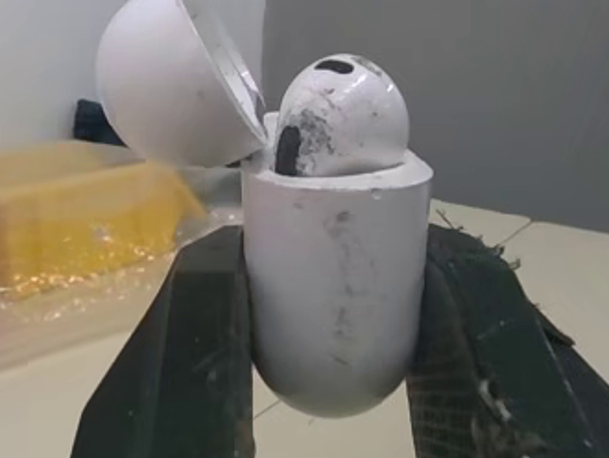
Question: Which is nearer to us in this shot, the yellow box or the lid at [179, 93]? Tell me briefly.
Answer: Going with the lid.

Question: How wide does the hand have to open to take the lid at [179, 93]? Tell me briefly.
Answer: Probably around 16 mm.

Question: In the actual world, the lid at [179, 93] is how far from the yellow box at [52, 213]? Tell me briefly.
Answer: Straight line: 449 mm.

